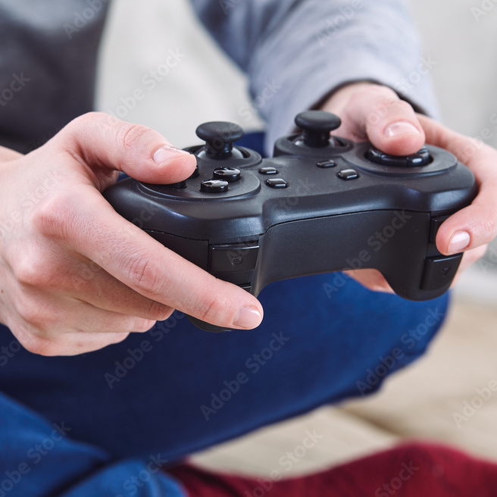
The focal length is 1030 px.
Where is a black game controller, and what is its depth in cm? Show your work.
Location: (307, 208)
Edge pixels: (107, 199), (464, 205)
Size in the image = sqrt((464 - 107)**2 + (205 - 199)**2) = 357 px
Actual size ~ 14.8 cm
Distance = focal length * actual size / size in the image = 1030 * 14.8 / 357 = 42.7 cm
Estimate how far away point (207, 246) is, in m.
0.384
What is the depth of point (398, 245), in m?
0.440
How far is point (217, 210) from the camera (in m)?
0.387
